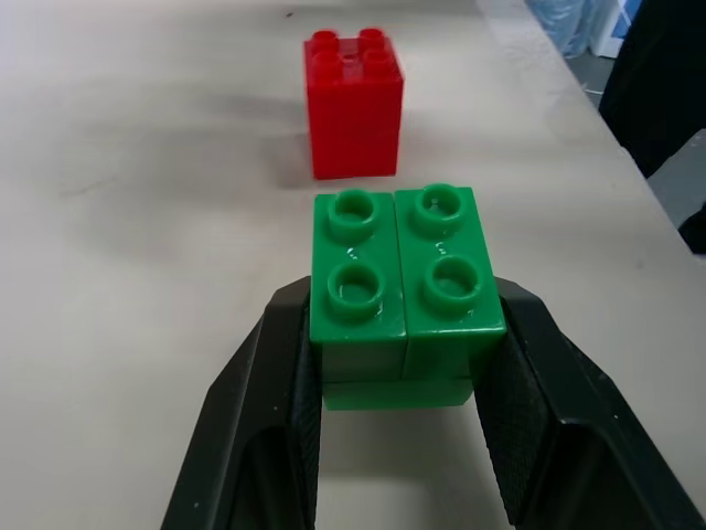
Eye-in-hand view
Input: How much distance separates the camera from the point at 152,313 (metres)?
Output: 0.120 m
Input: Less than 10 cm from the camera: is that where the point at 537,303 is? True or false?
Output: true
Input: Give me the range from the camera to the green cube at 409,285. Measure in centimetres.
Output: 7.7 cm
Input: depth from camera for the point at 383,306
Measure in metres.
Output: 0.074 m
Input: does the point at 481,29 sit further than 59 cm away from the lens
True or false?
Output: false
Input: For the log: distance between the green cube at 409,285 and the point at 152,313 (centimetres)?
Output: 7.9 cm
